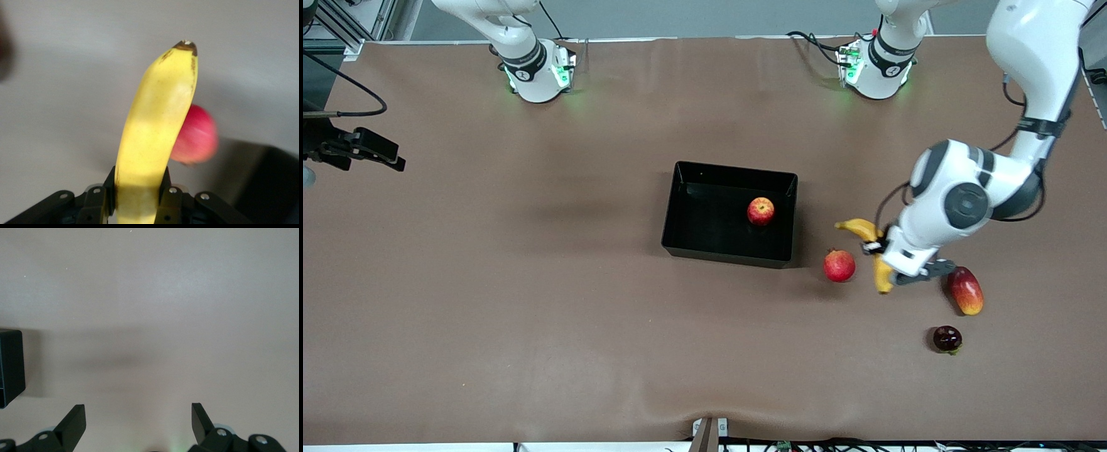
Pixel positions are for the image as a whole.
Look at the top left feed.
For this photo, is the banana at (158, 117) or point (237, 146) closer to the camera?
banana at (158, 117)
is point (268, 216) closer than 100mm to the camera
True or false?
false
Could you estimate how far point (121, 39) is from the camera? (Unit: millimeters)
253
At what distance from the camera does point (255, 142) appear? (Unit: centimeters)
28.1
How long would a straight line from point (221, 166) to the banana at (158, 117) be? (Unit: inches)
9.2
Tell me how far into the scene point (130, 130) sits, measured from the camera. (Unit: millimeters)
112
